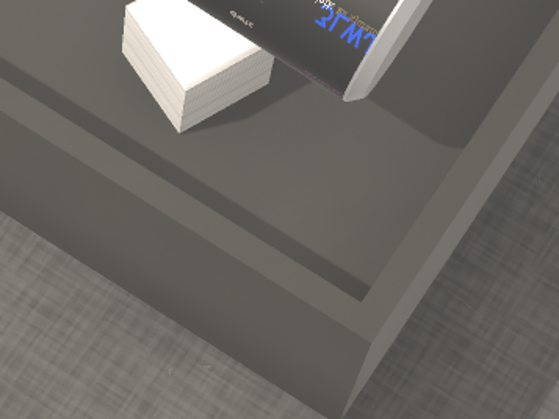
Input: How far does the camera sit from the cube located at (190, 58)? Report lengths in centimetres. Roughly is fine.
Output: Roughly 73 centimetres
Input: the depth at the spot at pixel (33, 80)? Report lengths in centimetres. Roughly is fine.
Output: Roughly 76 centimetres
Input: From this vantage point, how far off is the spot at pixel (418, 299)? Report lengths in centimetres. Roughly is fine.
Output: Roughly 74 centimetres
